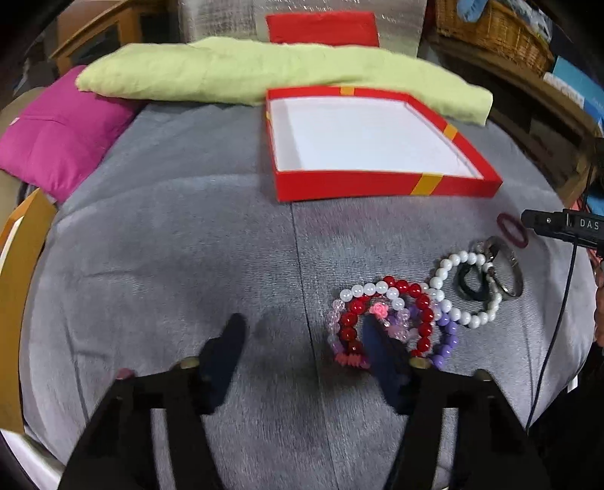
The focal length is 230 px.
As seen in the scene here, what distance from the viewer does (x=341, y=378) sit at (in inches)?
4.72

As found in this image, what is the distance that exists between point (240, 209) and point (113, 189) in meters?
0.191

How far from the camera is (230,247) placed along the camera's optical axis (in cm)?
16.6

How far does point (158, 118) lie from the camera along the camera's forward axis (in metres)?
0.305

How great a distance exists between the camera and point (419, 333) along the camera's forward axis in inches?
4.78

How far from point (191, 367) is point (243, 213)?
5.41 inches

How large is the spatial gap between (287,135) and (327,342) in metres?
0.230

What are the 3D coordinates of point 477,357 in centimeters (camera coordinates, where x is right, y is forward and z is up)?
(12.5, 11.8, -7.1)

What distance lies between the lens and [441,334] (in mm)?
130

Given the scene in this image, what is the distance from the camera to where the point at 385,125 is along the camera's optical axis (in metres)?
0.276

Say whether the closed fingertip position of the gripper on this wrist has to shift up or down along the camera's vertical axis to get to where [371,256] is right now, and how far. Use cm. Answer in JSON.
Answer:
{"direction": "up", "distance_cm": 3.6}

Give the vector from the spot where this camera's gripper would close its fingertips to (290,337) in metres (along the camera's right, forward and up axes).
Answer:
(-0.007, 0.002, -0.012)

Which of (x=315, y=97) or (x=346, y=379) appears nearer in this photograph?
(x=346, y=379)

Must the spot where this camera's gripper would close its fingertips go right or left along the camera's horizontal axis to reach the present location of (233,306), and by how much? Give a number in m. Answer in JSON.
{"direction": "left", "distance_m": 0.043}

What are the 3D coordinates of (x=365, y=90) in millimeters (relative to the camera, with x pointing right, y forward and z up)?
(114, 319, 298)

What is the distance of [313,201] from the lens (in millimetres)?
193

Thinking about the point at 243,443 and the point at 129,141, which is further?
the point at 129,141

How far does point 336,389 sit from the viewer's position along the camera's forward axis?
0.117m

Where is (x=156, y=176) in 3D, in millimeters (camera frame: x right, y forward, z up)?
(-168, 218, 96)

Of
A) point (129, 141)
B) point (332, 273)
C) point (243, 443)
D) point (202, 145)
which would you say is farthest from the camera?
point (129, 141)

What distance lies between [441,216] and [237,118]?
307 millimetres

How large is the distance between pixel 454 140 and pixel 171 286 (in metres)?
0.387

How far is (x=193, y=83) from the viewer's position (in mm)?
263

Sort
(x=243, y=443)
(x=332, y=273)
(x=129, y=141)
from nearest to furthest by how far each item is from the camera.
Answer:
(x=243, y=443) → (x=332, y=273) → (x=129, y=141)

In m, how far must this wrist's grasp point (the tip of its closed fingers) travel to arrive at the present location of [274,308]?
0.020

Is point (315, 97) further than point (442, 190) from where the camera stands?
Yes

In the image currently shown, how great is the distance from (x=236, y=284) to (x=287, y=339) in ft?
0.165
